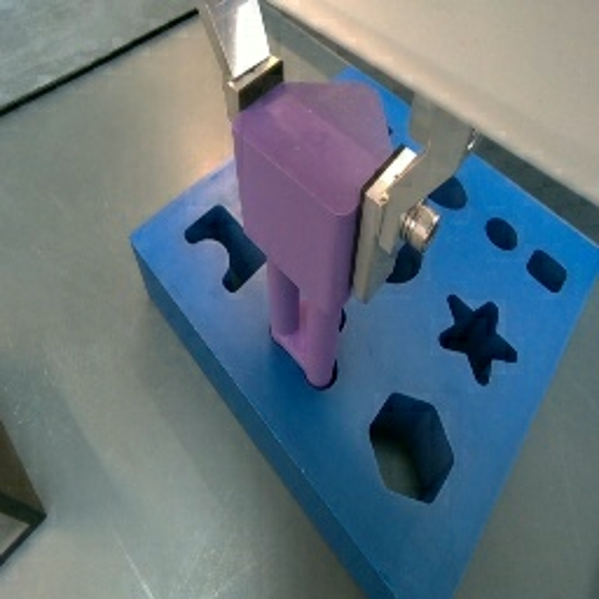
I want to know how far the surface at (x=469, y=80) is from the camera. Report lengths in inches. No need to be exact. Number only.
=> 3
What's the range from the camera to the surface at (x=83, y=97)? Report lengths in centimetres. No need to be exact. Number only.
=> 37
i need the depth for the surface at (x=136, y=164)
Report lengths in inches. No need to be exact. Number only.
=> 13
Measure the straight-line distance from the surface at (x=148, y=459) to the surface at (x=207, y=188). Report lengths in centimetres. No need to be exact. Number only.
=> 14
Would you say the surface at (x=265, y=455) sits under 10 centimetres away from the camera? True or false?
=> false
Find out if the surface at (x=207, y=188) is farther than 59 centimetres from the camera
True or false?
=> false
